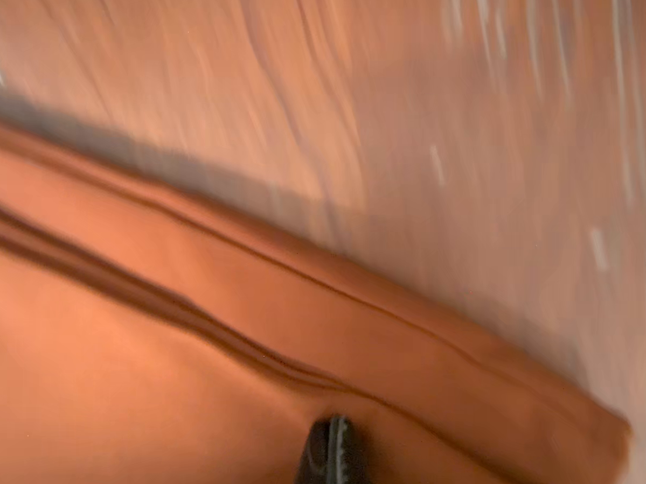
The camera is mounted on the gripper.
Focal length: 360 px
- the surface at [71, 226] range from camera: 10.5 cm
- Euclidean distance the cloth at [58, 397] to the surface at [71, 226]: 4.4 cm
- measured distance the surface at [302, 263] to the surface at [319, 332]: 1.8 cm
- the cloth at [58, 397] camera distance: 10.3 cm
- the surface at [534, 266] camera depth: 8.9 cm
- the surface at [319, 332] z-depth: 9.6 cm
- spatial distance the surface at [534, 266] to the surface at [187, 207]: 9.2 cm
